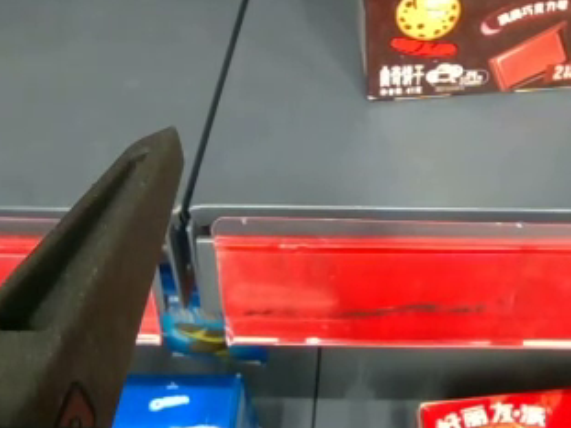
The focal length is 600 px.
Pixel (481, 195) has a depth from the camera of 0.197 metres.
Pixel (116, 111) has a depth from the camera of 0.246 metres.
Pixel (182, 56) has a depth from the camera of 0.262 metres.
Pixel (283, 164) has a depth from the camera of 0.217 metres.
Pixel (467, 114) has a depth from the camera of 0.219 metres.
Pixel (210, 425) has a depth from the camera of 0.464 metres.
